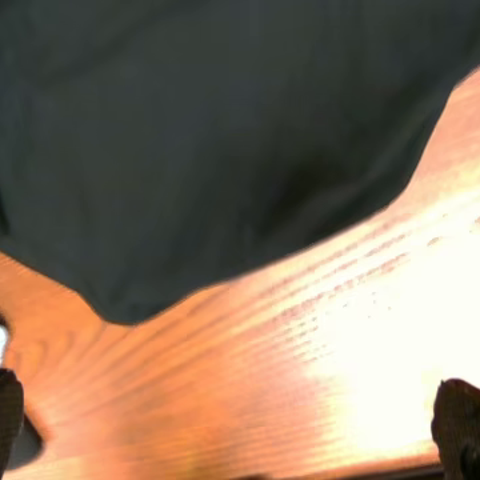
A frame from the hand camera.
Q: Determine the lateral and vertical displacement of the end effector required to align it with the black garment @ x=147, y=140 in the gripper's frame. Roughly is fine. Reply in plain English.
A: Just 5 centimetres left and 1 centimetre up.
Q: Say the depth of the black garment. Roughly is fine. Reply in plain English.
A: 28 centimetres, roughly.
